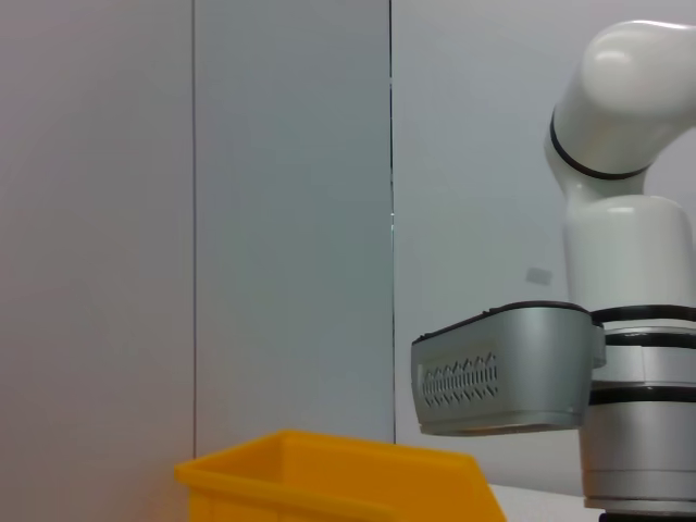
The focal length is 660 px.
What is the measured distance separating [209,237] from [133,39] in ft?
0.567

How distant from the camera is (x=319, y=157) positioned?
0.760 metres

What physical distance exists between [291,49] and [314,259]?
22.9 cm

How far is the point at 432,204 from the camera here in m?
0.908

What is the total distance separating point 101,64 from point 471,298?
22.03 inches

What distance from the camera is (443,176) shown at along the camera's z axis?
0.901 meters

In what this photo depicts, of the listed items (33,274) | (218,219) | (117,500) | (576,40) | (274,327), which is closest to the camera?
(33,274)

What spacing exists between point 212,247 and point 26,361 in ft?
0.647

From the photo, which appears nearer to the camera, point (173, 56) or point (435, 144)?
point (173, 56)

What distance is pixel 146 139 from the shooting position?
0.528 metres

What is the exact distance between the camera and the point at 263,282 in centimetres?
66.1

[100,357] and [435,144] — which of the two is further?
[435,144]

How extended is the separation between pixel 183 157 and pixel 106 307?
0.148 m

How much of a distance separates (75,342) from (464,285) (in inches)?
21.60

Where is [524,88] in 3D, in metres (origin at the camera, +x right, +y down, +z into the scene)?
(0.236, -0.226, 0.858)

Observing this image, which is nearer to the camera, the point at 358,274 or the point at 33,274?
the point at 33,274

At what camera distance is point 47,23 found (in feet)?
1.488

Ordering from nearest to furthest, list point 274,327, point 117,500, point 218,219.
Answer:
point 117,500 < point 218,219 < point 274,327

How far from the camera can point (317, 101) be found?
0.757 metres

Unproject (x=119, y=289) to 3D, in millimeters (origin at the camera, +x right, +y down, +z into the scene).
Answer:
(-167, 20, 502)

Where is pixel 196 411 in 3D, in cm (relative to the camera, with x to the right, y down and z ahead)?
(-12.4, 12.7, 57.2)

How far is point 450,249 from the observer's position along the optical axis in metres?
0.897

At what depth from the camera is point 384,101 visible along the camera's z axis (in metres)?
0.911
